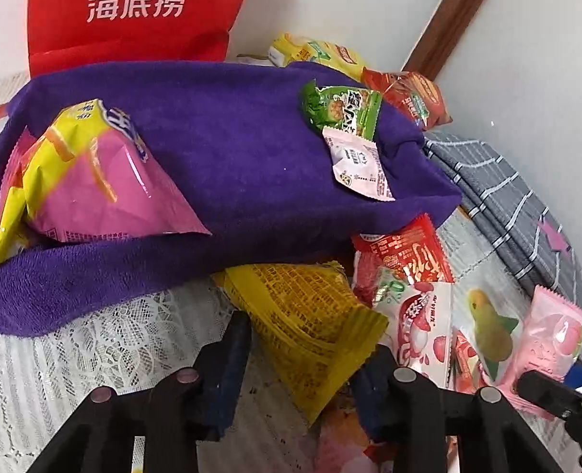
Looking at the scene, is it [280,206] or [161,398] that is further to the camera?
[280,206]

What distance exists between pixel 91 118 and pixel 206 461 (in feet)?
0.466

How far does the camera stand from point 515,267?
0.242m

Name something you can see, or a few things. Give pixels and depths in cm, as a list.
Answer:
- purple towel (214, 180): 18.4 cm
- small pink packet (360, 163): 21.9 cm
- yellow snack bag (305, 319): 10.1 cm
- green packet (343, 111): 24.7 cm
- pink-and-yellow chip bag (84, 180): 9.0 cm

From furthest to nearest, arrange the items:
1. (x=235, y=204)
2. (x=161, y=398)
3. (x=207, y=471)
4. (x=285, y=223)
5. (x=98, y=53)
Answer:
(x=98, y=53) → (x=235, y=204) → (x=285, y=223) → (x=207, y=471) → (x=161, y=398)

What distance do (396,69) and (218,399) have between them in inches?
28.14

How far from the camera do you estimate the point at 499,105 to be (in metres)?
0.451

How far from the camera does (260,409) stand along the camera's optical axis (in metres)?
0.111

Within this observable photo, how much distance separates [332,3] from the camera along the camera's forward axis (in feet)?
1.234

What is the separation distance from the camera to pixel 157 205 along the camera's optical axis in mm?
102

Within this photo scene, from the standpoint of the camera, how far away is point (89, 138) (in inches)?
3.42

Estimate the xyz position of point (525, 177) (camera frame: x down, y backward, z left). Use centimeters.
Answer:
(-12.3, -44.2, -46.8)

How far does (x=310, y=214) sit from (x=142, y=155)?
83mm

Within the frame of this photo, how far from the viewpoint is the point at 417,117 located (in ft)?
1.165

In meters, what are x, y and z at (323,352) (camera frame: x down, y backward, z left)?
(0.038, -0.091, -0.011)

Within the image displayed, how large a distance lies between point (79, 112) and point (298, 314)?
0.386 feet

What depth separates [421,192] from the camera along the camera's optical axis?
0.227 m

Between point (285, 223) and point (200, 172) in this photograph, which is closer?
point (285, 223)
